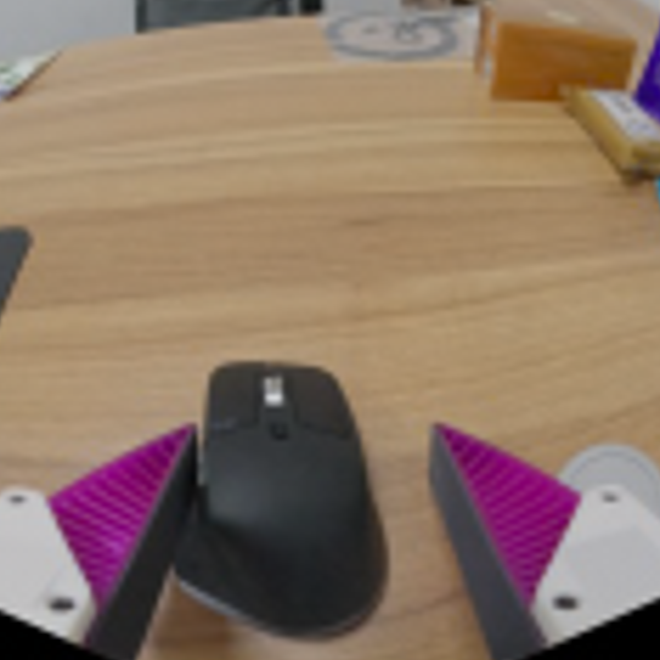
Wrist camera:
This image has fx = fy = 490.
Prompt: Identify whichever of the spot at [194, 358] and the spot at [25, 126] lies farther from the camera.
Response: spot at [25, 126]

Prompt: The spot at [634, 222] to the spot at [386, 149], how far? Answer in cm. Leave out the unit.
Response: 19.5

Prompt: At what distance from the camera does the spot at [454, 160] appear? Answer in cm. Leave out the unit.
Response: 34.1

Prompt: which of the spot at [386, 149] and the spot at [98, 36] does the camera see from farther away
Response: spot at [98, 36]

Prompt: Where along the depth axis is the spot at [634, 222], counting from the camera? Answer in cm. Leave out the unit.
Response: 30.0

